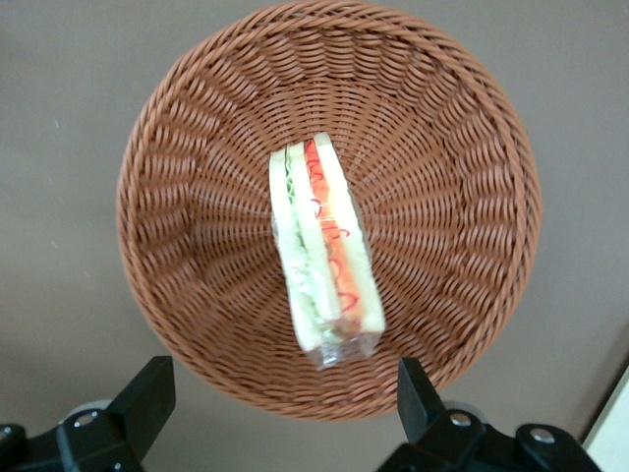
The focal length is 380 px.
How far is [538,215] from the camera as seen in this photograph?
10.28 inches

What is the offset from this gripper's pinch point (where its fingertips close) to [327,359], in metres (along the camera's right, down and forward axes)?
(0.018, 0.018, 0.062)

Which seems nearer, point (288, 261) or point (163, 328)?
point (288, 261)

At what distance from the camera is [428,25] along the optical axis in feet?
0.79

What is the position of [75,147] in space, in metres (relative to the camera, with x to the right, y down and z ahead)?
(-0.199, -0.077, 0.311)

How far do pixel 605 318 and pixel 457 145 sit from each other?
207 millimetres

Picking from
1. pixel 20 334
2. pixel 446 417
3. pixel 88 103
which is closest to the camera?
pixel 446 417

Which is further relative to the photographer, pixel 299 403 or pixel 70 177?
pixel 70 177

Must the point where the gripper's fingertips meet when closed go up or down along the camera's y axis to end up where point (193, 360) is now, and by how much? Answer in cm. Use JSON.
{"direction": "down", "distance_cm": 3.7}

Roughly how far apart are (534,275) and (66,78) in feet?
1.37

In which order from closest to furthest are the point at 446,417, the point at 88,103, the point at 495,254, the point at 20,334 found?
1. the point at 446,417
2. the point at 495,254
3. the point at 88,103
4. the point at 20,334

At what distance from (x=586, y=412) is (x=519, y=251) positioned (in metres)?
0.20

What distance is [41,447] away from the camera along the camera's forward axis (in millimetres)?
99

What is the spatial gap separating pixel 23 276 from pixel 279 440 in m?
0.27

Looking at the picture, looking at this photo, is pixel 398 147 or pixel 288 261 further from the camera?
pixel 398 147

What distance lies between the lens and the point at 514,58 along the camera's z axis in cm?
29.7

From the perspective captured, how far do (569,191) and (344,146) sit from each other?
0.626 feet

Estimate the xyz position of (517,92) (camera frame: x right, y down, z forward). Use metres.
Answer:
(0.159, -0.118, 0.301)

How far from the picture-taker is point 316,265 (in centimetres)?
21.9

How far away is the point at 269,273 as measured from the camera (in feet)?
1.04

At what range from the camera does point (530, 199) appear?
261 millimetres

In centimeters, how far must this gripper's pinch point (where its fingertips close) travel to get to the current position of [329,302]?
5.4

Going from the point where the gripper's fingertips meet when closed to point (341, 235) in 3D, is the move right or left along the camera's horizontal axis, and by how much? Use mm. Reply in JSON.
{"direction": "right", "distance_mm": 26}

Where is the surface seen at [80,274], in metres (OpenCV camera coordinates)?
(-0.206, 0.029, 0.329)

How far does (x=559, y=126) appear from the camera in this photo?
1.001ft

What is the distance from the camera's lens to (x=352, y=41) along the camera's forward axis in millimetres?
258

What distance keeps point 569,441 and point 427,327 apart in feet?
0.71
